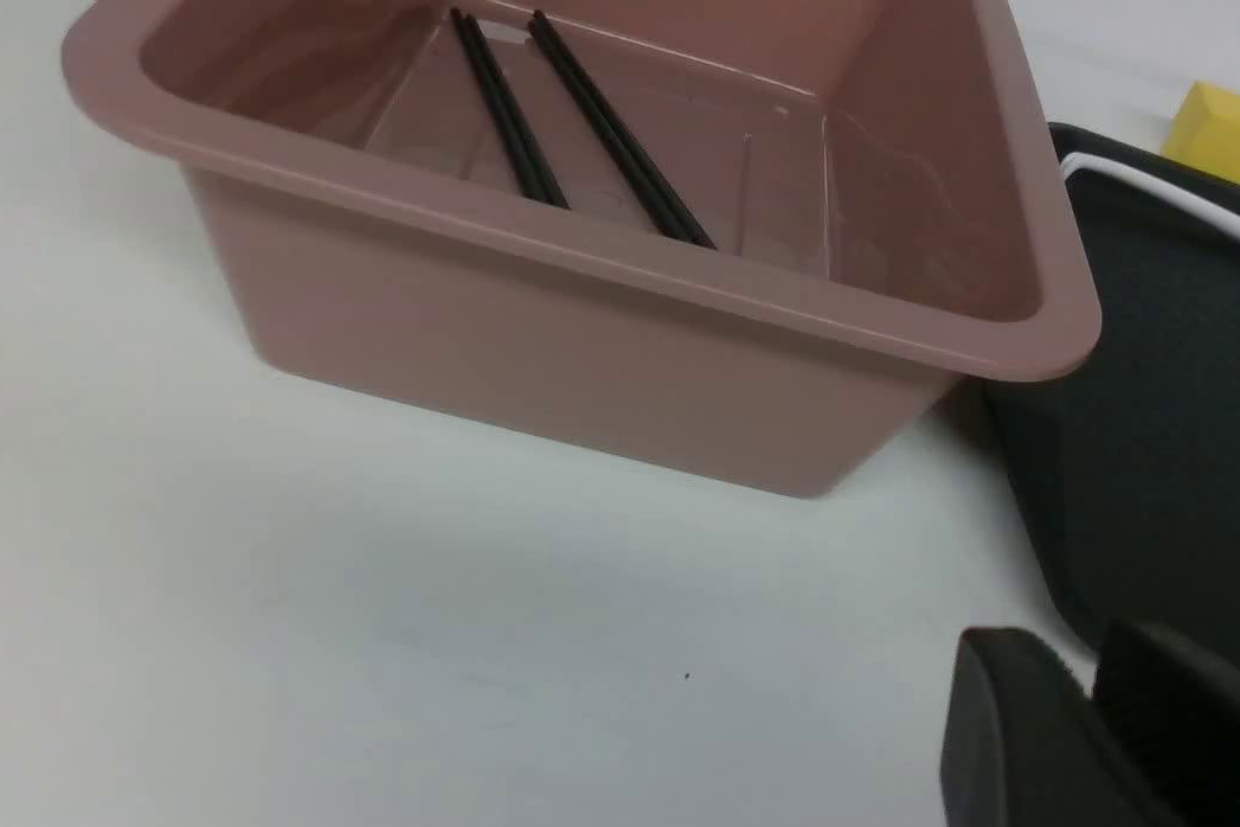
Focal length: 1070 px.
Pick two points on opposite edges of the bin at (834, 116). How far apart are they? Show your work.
True size: about 19.7 cm
Opposite edges: (217, 248), (1081, 248)
Size in the image = 1081 - 217 = 864 px
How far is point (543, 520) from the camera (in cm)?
26.4
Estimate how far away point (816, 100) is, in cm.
45.7
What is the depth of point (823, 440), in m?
0.26
